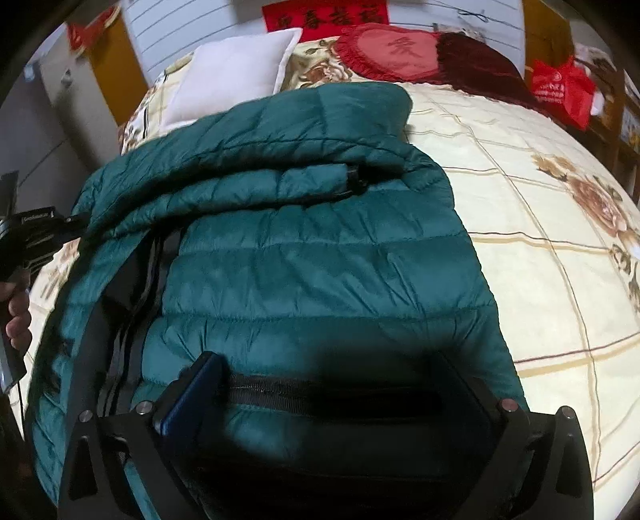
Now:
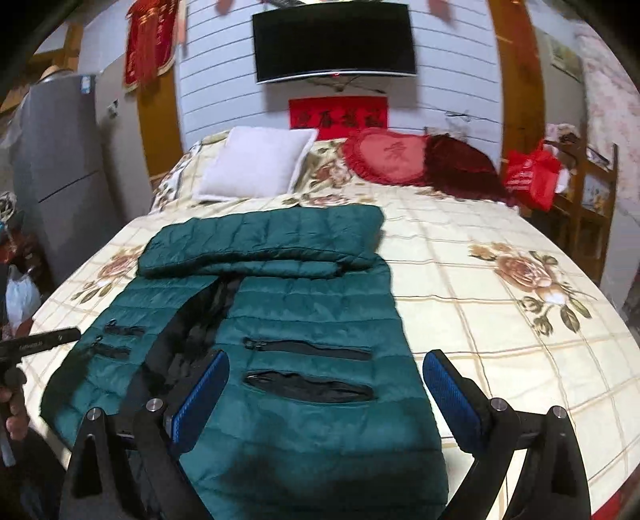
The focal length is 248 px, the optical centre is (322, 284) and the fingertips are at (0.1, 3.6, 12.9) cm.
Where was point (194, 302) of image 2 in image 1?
[116, 288]
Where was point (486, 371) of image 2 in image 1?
[598, 384]
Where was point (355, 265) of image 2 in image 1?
[376, 165]
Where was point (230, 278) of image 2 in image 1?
[167, 230]
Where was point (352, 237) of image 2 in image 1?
[367, 117]
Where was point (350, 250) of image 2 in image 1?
[365, 137]
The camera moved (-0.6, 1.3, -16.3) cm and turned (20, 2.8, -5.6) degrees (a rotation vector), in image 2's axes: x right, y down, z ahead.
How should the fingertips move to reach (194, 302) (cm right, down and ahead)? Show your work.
Same point in image 1: (116, 288)
Lens distortion: too large to triangulate
Estimated depth ~ 28.4 cm
Right of the camera ~ -16.2 cm
Down from the camera ~ 2.2 cm
From the fingertips = (right, down, depth) - fingertips = (-16.2, 2.2, 28.4) - (0.1, 3.6, 12.9) = (-16.3, -1.4, 15.5) cm
Would closing now pinch that exact spot? no
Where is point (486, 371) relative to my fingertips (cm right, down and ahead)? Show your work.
Same point in image 1: (598, 384)
Lens distortion: too large to triangulate
Estimated depth ~ 21.3 cm
Right of the camera ~ 17.7 cm
Down from the camera ~ 9.3 cm
From the fingertips = (right, down, depth) - fingertips = (17.7, 9.3, 21.3) - (0.1, 3.6, 12.9) = (17.6, 5.7, 8.4) cm
Would closing now pinch that exact spot? no
